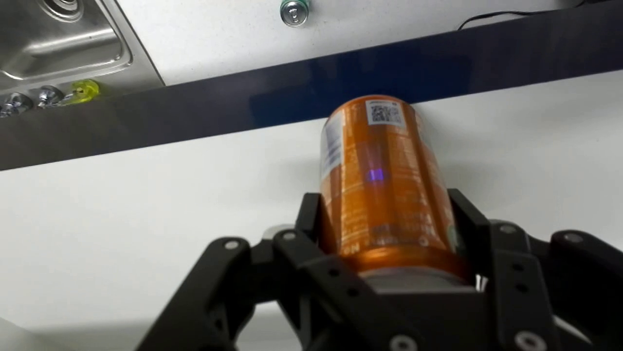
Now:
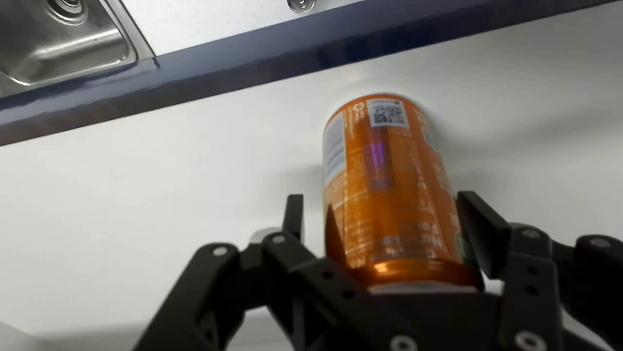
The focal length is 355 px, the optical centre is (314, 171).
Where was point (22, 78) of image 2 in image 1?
[15, 72]
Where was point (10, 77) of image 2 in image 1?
[3, 71]
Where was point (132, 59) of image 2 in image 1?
[126, 60]
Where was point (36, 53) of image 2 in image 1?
[29, 48]
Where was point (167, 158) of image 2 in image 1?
[168, 185]
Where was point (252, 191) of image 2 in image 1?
[241, 215]
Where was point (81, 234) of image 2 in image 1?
[85, 244]
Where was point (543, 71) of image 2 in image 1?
[483, 133]
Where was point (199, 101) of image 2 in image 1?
[199, 143]
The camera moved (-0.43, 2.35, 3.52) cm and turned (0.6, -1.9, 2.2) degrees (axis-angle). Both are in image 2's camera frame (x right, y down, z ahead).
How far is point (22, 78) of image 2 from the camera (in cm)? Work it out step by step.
Same point in image 1: (15, 72)
Lens distortion: small
Corrected for the turn = (15, 72) rotated by (-0.6, 1.9, -2.2) degrees = (32, 90)
Shift in y = 90 − 78 = 12 px
Pixels from centre = 90 − 171 = -81 px
Depth = (focal length × move down − pixels from centre × move ahead) / shift = (355 × 2.35 − (-81) × 3.52) / 12 = (834.25 − (-285.12)) / 12 = 1119.37 / 12 = 93.3 cm
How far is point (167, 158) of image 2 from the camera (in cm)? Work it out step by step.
Same point in image 1: (168, 185)
Lens distortion: small
Corrected for the turn = (168, 185) rotated by (-0.6, 1.9, -2.2) degrees = (182, 194)
Shift in y = 194 − 158 = 36 px
Pixels from centre = 194 − 171 = 23 px
Depth = (focal length × move down − pixels from centre × move ahead) / shift = (355 × 2.35 − 23 × 3.52) / 36 = (834.25 − 80.96) / 36 = 753.29 / 36 = 20.9 cm
